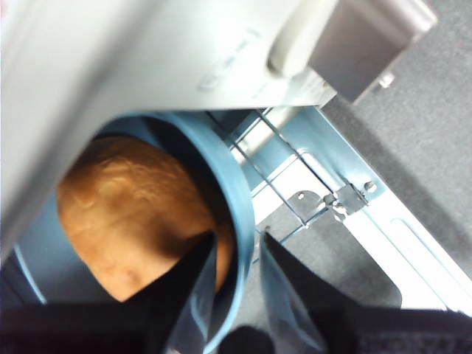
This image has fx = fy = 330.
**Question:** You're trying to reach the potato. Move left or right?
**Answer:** left

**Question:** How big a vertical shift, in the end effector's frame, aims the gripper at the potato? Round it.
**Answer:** up: 0.02 m

